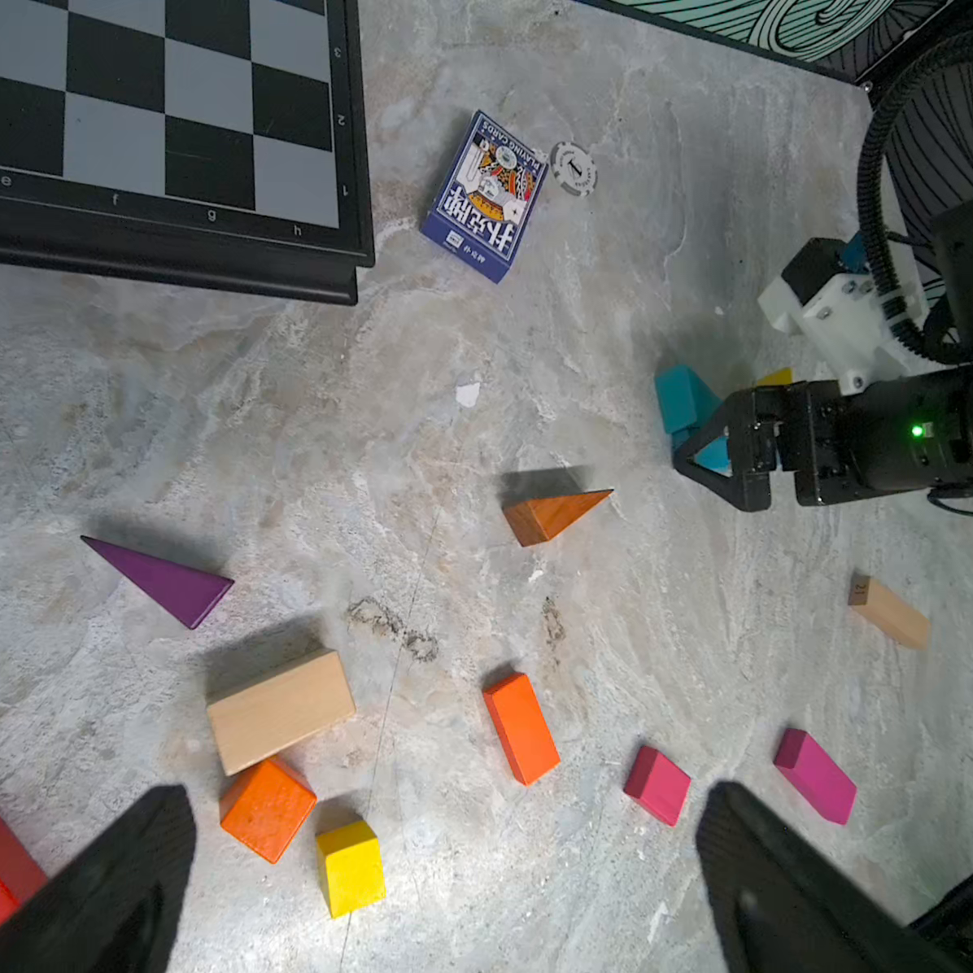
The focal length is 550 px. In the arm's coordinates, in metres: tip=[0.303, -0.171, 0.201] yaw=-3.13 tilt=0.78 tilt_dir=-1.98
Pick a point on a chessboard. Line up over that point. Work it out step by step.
Chessboard: at (10, 109)
Where the gripper would land: (305, 703)
Gap right in the picture ≈ -0.135 m
Gap up in the picture ≈ 0.231 m
Picture right, in the arm's axes = (cos(yaw), sin(yaw)) = (cos(-3.13), sin(-3.13)) = (-1.000, -0.012)
Picture up, in the arm's axes = (-sin(yaw), cos(yaw)) = (0.012, -1.000)
Move = gap right × picture right + gap up × picture up = -0.135 × (-1.000, -0.012) + 0.231 × (0.012, -1.000) = (0.138, -0.229) m
Target = tip + move = (0.303, -0.171) + (0.138, -0.229) = (0.441, -0.400) m
Length of the move = √(0.138² + (-0.229)²) = 0.267 m
Already lined up (within 0.02 m)? 0.267 ≥ 0.02, so no
